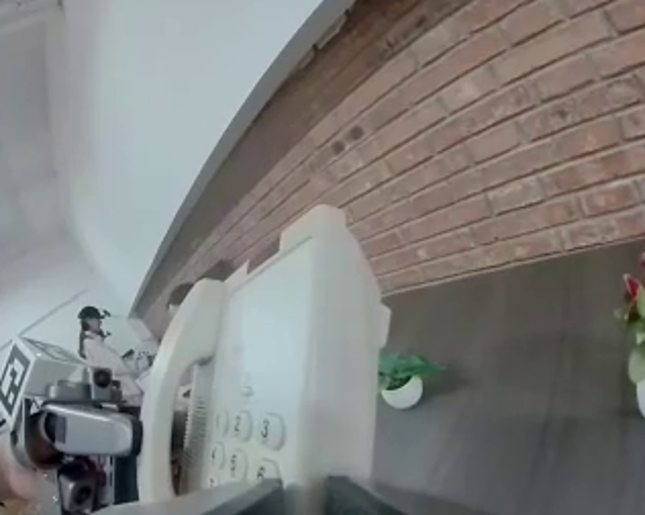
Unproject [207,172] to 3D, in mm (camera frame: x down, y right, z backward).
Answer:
(-326, -420, -1115)

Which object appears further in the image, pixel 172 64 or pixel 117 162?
pixel 117 162

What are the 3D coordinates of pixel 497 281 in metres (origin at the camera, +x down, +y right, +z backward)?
(0.039, 0.390, -0.644)

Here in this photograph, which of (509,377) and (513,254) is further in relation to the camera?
(513,254)

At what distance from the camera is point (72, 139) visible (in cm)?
184.8

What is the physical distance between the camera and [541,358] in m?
0.362

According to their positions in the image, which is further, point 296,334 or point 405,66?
point 405,66

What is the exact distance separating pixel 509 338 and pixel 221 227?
4.165 ft

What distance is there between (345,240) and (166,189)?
136.5 centimetres

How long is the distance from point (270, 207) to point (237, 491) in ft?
3.623

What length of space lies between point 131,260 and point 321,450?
8.620ft

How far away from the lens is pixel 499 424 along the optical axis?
304 mm

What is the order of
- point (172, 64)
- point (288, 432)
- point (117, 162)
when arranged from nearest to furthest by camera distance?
point (288, 432) < point (172, 64) < point (117, 162)

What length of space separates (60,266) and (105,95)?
374.2 cm

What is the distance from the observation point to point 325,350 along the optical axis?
4.51 inches

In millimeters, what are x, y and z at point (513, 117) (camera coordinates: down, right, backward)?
(-289, 371, -557)

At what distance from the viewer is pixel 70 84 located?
1447mm

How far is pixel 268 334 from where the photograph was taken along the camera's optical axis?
0.431 ft

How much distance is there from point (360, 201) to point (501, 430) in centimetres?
69.5

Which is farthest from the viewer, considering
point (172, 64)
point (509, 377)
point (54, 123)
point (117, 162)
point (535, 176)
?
point (54, 123)

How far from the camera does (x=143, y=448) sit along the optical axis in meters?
0.137

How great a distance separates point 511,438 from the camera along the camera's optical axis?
27.5 centimetres

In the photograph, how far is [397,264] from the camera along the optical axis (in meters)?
0.897
